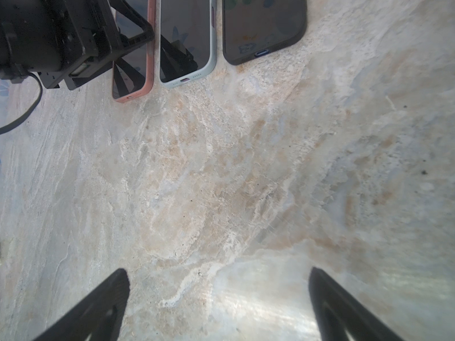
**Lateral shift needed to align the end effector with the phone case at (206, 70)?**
Left by 0.011 m

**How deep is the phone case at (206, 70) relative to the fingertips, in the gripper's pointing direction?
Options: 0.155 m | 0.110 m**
0.155 m

